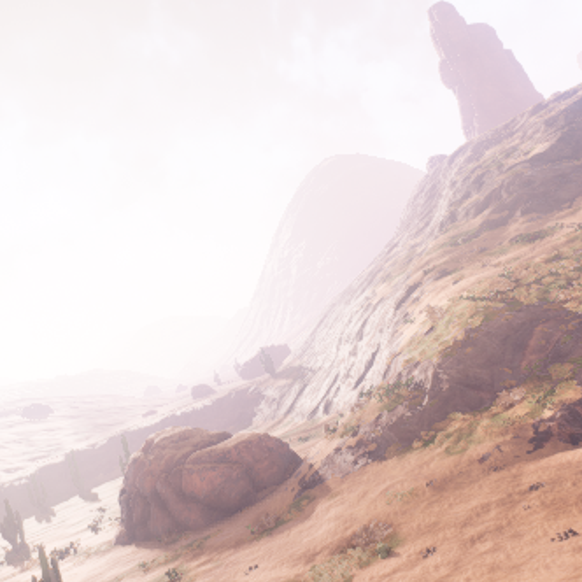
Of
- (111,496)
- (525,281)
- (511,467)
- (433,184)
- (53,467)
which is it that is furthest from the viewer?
(433,184)

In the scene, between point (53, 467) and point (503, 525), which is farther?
point (53, 467)

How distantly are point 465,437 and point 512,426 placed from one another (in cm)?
193

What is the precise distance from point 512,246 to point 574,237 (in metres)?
5.59

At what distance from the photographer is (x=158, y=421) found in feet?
248

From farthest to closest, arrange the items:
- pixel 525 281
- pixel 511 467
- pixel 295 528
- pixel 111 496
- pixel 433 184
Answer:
pixel 433 184
pixel 111 496
pixel 525 281
pixel 295 528
pixel 511 467

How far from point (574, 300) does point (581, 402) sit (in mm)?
8203

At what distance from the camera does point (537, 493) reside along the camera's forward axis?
63.5ft

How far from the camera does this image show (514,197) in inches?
2117

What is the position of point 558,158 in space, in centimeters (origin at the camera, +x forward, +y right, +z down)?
(5773, 2654, -1351)

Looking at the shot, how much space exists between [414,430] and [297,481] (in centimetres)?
635

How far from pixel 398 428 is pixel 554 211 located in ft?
101

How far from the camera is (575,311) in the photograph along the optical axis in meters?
29.6

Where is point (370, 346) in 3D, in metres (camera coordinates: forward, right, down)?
(49.37, 6.58, 4.52)

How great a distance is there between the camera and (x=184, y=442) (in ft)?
109

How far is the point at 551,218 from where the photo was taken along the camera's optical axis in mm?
47528

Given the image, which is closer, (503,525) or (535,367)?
(503,525)

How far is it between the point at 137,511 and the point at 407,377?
54.6 feet

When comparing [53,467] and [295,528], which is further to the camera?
[53,467]

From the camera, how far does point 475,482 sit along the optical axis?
21528 mm

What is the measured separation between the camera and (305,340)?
267 ft

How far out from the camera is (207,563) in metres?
24.0

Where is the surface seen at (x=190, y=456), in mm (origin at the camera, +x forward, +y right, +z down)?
(31593, -5714, 9030)
